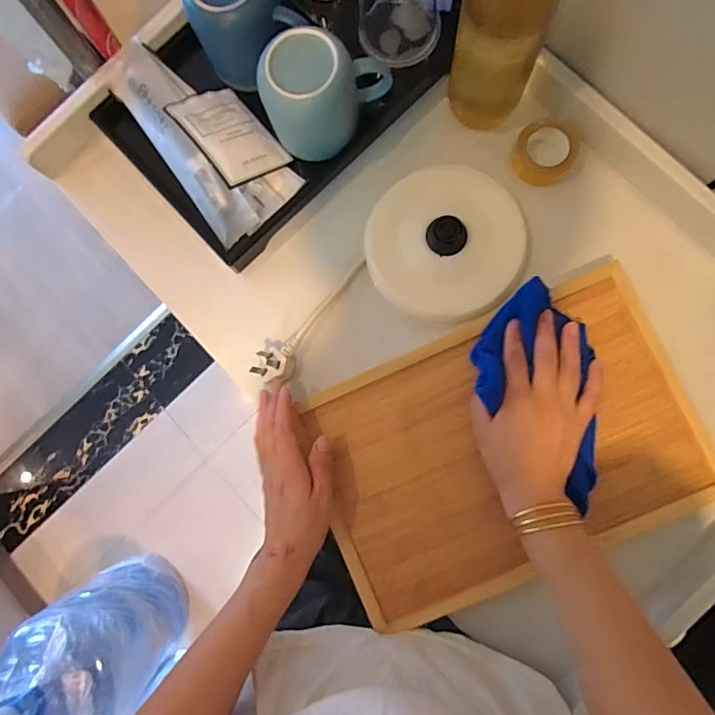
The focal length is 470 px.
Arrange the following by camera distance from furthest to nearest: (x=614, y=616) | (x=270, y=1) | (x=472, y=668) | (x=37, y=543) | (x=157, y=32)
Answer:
(x=37, y=543)
(x=157, y=32)
(x=270, y=1)
(x=472, y=668)
(x=614, y=616)

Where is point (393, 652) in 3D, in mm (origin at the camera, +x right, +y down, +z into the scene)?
(28, 232, 367)

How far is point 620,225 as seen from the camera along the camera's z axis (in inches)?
17.46

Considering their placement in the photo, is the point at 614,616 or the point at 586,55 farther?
the point at 586,55

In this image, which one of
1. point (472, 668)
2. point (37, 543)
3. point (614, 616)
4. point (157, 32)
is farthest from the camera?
point (37, 543)

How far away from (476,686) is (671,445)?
0.251 metres

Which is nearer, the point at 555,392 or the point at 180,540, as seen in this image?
the point at 555,392

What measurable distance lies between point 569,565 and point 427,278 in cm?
26.1

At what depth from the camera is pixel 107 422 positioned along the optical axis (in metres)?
1.336

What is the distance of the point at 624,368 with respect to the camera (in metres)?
0.404

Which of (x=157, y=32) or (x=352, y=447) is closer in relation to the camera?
(x=352, y=447)

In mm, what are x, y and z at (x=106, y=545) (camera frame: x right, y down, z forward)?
(-706, 528, 1314)

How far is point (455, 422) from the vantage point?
414mm

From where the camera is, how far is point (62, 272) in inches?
57.07

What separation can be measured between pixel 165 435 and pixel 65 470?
323 millimetres

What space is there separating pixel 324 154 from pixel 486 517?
0.365 meters

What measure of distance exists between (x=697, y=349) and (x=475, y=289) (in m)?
0.214

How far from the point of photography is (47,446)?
53.61 inches

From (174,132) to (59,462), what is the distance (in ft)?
4.152

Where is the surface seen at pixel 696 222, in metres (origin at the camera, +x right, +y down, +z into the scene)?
(0.302, -0.120, 0.415)

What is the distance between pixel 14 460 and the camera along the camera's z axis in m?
1.360

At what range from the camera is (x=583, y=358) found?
0.386 m

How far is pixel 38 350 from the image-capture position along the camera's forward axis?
1426 millimetres
